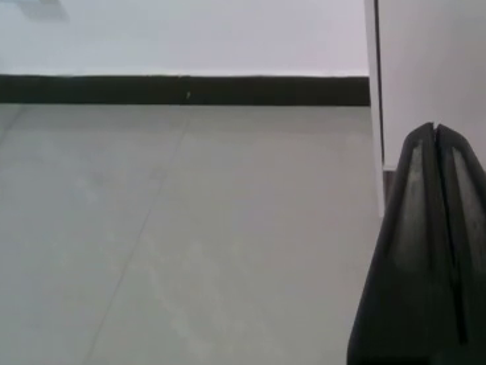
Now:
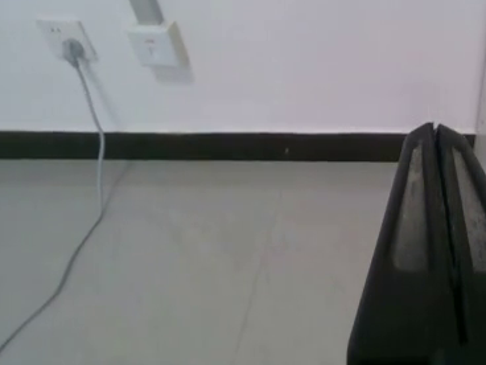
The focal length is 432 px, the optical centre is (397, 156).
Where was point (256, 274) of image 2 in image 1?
[139, 222]
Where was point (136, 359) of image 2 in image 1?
[6, 306]
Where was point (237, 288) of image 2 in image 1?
[117, 237]
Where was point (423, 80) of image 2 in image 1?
[313, 18]
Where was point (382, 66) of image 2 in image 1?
[266, 3]
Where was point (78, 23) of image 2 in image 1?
out of view
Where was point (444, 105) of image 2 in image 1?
[341, 45]
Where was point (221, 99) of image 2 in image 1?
[101, 39]
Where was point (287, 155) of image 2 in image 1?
[185, 99]
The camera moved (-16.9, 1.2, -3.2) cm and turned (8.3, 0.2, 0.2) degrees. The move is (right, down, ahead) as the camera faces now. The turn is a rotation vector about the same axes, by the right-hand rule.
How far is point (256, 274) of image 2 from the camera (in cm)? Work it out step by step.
In image 1: (139, 222)
Lens distortion: small
Without the rotation = (139, 222) rotated by (-8.3, -0.2, -0.2) degrees = (129, 289)
Shift in x = 129 - 256 = -127 px
Pixels from centre = 129 - 397 = -268 px
Depth = (focal length × move right - pixels from centre × move ahead) / shift = (432 × (-16.9) - (-268) × (-3.2)) / (-127) = (-7300.8 - 857.6) / (-127) = -8158.4 / (-127) = 64.2 cm
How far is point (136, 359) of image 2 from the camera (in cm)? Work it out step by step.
In image 1: (6, 306)
Lens distortion: small
Without the rotation = (6, 306) rotated by (-8.3, -0.2, -0.2) degrees = (-22, 383)
Shift in x = -22 - 136 = -158 px
Pixels from centre = -22 - 397 = -419 px
Depth = (focal length × move right - pixels from centre × move ahead) / shift = (432 × (-16.9) - (-419) × (-3.2)) / (-158) = (-7300.8 - 1340.8) / (-158) = -8641.6 / (-158) = 54.7 cm
